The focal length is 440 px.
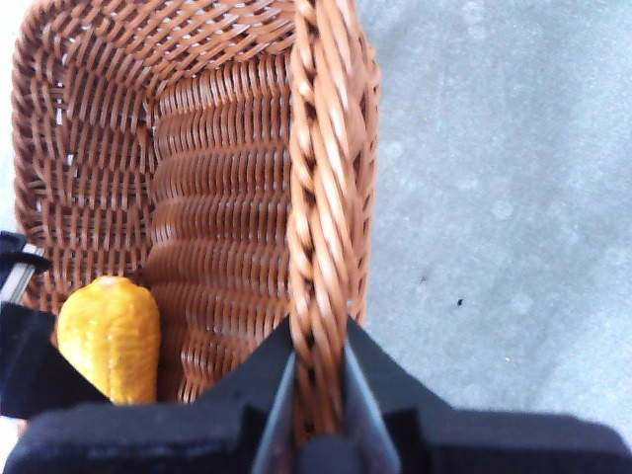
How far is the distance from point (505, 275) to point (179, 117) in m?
0.208

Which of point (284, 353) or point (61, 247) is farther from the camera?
point (61, 247)

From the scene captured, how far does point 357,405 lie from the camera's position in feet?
0.313

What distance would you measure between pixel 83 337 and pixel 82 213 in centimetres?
7.5

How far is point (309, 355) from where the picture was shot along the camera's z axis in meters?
0.107

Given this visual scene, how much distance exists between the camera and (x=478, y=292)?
0.262m

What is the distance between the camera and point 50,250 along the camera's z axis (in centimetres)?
23.7

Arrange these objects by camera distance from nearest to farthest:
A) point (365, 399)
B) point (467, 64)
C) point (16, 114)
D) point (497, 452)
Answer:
point (497, 452) → point (365, 399) → point (16, 114) → point (467, 64)

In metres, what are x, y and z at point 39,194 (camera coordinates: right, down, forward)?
(-0.149, -0.022, 0.234)

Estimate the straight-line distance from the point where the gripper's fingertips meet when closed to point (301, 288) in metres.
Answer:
0.028

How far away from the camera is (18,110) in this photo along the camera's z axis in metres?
0.227

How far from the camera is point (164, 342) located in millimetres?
237

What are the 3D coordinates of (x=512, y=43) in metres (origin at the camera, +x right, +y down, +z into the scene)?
(0.112, -0.114, 0.266)

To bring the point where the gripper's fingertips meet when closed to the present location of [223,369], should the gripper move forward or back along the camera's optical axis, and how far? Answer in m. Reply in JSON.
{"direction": "forward", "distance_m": 0.075}

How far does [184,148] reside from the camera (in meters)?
0.251

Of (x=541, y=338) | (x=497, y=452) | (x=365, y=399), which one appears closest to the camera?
(x=497, y=452)

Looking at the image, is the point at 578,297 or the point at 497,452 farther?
the point at 578,297

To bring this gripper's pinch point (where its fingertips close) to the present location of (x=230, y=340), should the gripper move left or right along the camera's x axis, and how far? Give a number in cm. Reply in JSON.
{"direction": "left", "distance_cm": 4.3}

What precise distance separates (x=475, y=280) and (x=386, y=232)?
60 millimetres

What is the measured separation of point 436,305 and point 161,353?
0.521 ft

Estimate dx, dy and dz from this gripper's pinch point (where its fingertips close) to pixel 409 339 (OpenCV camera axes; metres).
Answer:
(0.052, 0.037, 0.138)

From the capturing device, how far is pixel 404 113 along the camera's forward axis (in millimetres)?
283

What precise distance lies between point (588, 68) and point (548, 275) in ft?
0.391

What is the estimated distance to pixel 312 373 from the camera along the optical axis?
0.350ft

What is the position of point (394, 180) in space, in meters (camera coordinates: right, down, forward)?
(0.045, -0.035, 0.282)

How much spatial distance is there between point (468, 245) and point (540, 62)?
0.114 metres

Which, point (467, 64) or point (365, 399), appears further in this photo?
point (467, 64)
